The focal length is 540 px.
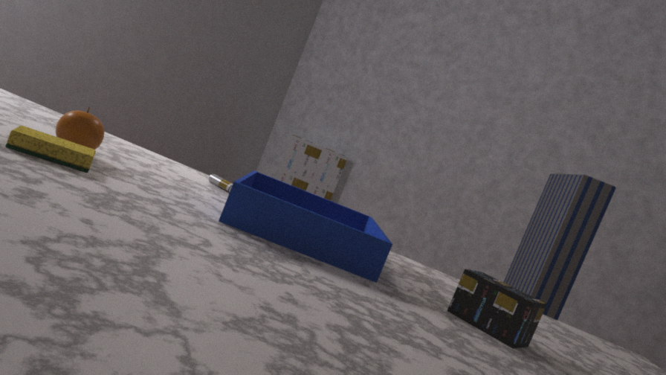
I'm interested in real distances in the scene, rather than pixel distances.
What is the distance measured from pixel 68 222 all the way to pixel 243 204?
30.9cm

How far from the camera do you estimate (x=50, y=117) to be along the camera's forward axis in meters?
1.183

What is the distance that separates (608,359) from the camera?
3.242ft

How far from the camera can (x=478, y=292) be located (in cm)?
82.1

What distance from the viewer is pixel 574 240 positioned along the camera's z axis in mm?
1891

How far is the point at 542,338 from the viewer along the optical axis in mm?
936

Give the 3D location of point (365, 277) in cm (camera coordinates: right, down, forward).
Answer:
(5.1, 14.0, 84.3)

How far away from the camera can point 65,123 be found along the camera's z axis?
2.884ft

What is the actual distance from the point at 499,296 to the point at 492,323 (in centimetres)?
4.1

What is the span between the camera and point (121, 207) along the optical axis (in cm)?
68.4

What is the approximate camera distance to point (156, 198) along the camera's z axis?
2.670 ft

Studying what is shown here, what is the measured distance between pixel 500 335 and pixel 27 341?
25.56 inches

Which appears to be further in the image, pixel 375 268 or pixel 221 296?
pixel 375 268

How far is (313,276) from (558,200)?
1569 mm

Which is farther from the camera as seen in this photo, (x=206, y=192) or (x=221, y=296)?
(x=206, y=192)

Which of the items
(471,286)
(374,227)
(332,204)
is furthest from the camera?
(332,204)

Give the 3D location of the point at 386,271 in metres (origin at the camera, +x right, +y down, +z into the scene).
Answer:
(0.095, 0.152, 0.967)
